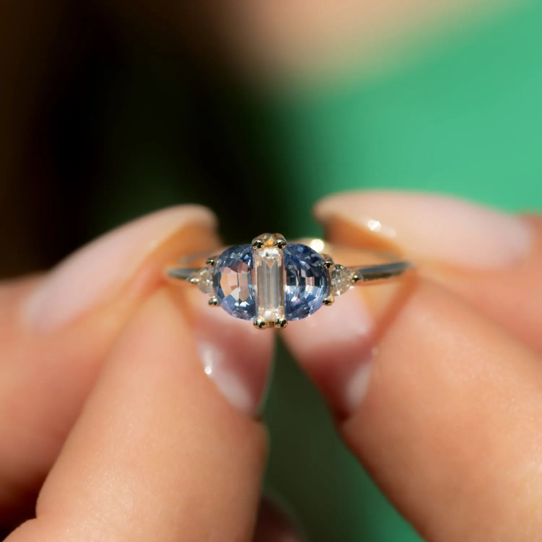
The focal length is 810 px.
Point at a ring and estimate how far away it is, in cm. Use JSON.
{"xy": [280, 277], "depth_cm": 6.2}
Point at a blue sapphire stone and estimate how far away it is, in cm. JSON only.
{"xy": [303, 281], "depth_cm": 6.2}
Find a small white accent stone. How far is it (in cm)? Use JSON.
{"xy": [269, 282], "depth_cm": 6.2}
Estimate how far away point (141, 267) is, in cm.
6.8
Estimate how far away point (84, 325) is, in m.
0.07
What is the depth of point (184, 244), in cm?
7.1
